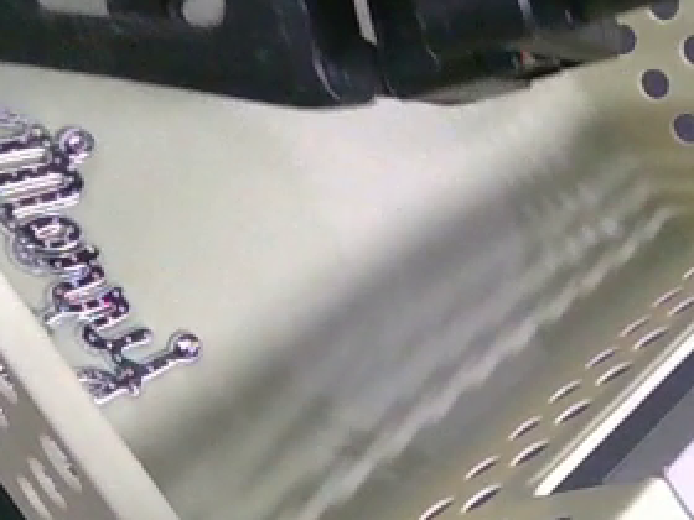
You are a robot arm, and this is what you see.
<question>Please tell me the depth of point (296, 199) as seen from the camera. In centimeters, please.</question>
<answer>22.6 cm</answer>
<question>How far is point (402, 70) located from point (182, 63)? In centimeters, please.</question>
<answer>3.3 cm</answer>
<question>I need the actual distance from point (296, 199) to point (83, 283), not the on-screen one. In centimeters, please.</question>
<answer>5.5 cm</answer>
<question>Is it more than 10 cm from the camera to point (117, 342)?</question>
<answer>yes</answer>
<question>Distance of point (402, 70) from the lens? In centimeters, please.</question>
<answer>14.6 cm</answer>
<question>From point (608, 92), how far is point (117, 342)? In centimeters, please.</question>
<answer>15.9 cm</answer>
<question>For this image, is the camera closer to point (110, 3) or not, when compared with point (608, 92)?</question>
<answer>yes</answer>
